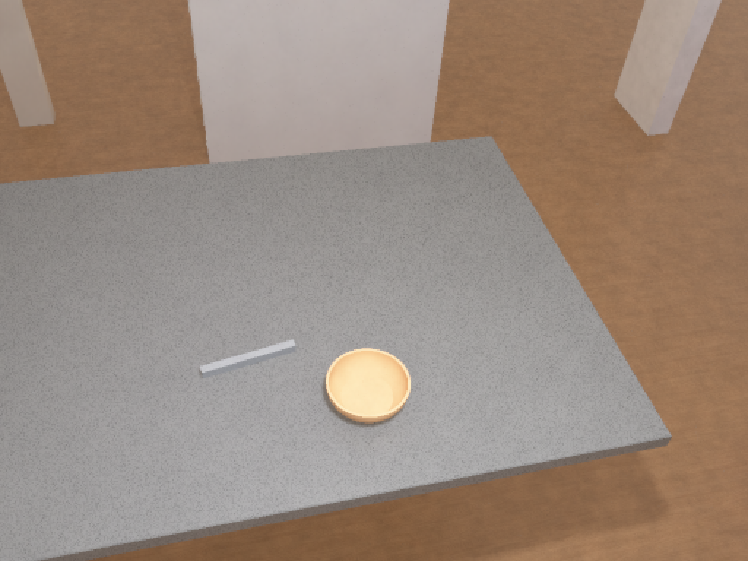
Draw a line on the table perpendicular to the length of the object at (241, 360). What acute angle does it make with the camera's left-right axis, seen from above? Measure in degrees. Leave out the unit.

63

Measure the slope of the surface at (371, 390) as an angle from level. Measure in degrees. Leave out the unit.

0

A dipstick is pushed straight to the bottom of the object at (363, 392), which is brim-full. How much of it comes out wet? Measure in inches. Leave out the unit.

1.5

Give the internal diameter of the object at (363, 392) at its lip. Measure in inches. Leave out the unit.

4.8

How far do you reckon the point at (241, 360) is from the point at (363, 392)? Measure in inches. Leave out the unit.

8.0

